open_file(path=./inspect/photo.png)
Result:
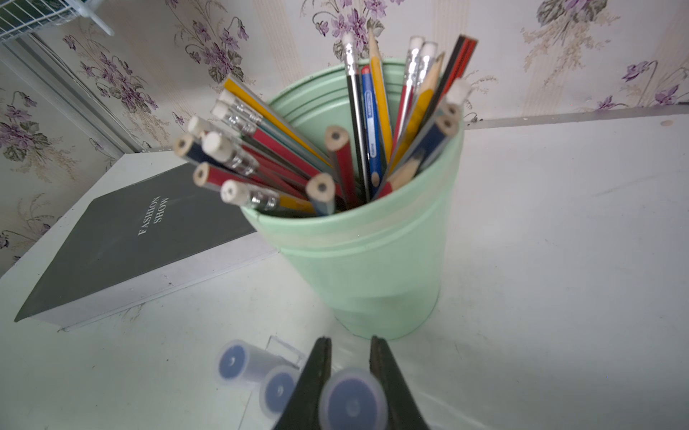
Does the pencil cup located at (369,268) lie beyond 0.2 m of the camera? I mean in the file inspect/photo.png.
nope
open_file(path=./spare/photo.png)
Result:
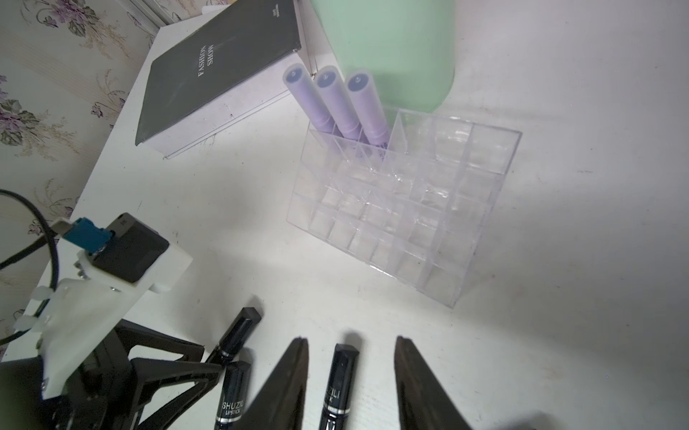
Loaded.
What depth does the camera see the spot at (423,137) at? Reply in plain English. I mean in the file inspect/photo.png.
0.069 m.
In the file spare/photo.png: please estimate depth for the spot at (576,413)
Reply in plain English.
It's 0.143 m away.
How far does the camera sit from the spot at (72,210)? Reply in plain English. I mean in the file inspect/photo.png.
I'd estimate 0.410 m.
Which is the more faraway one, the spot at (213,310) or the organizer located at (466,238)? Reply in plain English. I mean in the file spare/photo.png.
The spot at (213,310) is more distant.
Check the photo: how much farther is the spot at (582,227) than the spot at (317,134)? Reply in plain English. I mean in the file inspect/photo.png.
0.051 m farther.
